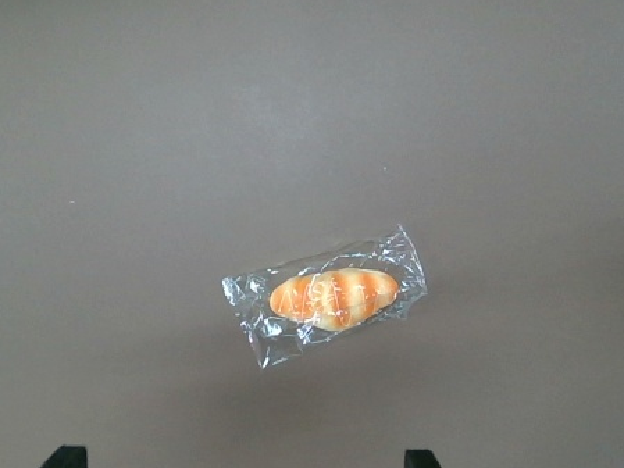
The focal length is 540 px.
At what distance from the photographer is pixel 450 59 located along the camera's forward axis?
554 millimetres

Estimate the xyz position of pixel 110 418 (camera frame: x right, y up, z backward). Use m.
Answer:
(-0.223, -0.204, -0.574)

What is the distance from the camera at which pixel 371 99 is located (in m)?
0.56

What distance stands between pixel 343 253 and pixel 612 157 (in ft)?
0.95

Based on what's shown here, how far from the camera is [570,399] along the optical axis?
1.944 feet

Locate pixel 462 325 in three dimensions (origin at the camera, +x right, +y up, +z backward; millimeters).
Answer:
(159, -98, -579)

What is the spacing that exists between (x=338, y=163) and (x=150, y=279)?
23.2 centimetres

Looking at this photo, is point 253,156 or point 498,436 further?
point 498,436

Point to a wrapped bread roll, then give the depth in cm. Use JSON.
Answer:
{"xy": [331, 299], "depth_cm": 53.7}

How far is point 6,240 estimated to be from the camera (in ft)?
1.81

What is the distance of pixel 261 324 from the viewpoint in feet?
1.85

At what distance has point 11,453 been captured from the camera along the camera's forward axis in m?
0.57

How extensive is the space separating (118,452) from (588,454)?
1.708 ft

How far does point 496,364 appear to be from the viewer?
585 mm

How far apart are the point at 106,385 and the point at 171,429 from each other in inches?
3.42

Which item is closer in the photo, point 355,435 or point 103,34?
point 103,34

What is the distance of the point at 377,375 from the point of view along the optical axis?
580mm
